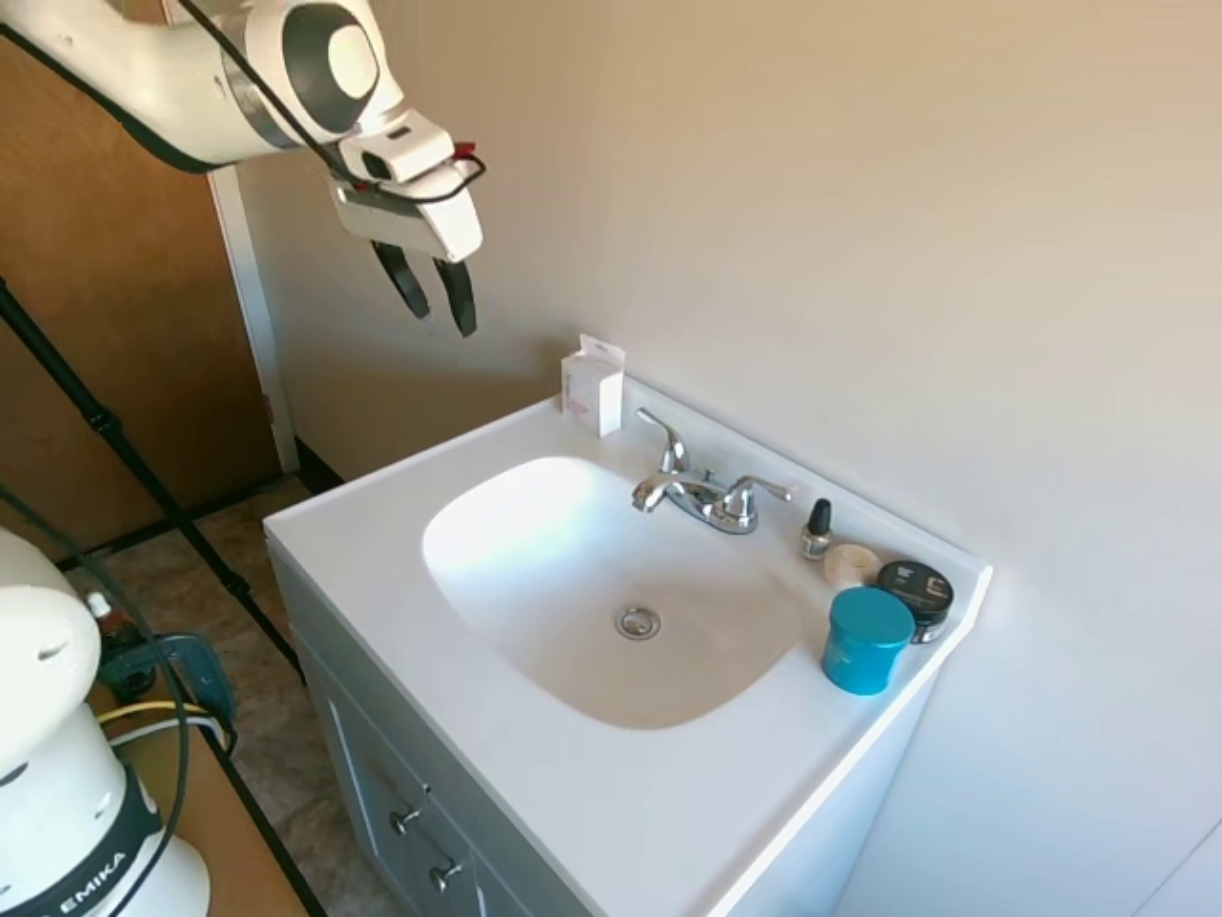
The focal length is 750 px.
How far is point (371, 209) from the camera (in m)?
0.716
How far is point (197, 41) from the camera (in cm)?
52.4
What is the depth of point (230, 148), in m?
0.561
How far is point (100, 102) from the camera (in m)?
0.519
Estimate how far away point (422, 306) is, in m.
0.820
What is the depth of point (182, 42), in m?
0.527
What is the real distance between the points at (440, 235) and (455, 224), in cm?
1.7
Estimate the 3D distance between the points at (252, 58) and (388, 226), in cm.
21.0
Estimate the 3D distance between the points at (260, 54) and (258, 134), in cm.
5.7
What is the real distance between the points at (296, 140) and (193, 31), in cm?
9.4
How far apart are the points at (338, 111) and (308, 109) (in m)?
0.023
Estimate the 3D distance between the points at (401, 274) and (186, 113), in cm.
27.0
